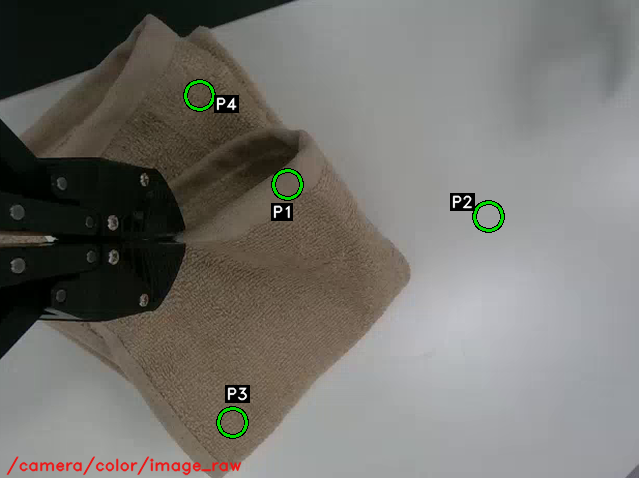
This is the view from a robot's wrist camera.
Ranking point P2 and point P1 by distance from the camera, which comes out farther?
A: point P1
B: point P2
B
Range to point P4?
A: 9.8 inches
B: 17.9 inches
A
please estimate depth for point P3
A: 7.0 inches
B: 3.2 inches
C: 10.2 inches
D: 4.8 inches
C
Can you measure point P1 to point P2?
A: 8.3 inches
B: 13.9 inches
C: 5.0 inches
A
